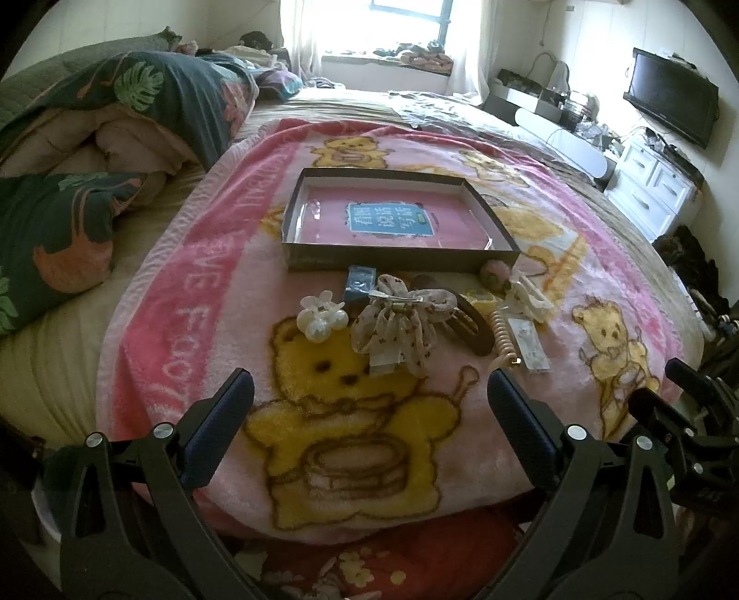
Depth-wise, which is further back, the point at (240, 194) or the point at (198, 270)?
point at (240, 194)
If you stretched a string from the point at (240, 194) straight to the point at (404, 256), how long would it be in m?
0.321
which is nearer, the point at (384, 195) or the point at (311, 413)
point at (311, 413)
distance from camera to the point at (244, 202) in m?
0.425
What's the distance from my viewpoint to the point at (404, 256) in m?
0.321
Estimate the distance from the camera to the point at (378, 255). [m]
0.316
